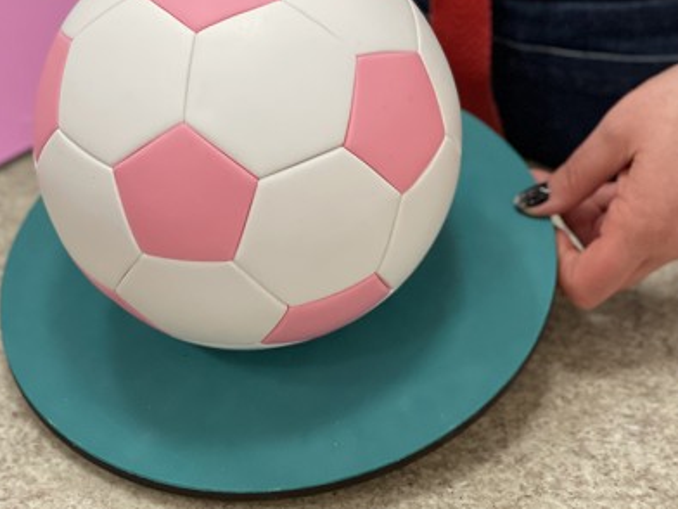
* **camera range to the spot at pixel column 211, row 120:** 73.0 cm
* **deeper object, the red ribbon tail at column 462, row 19 vs the pink pentagon panel at column 185, row 198:** The red ribbon tail
* **shallower of the spot at pixel column 123, row 345 and the white fondant panel at column 270, row 89:** The white fondant panel at column 270, row 89
* **the white fondant panel at column 270, row 89–the pink pentagon panel at column 185, row 198 distance:** 5.8 cm
* **spatial distance the soccer ball cake at column 246, row 134 to the spot at pixel column 211, row 120:** 1.5 cm
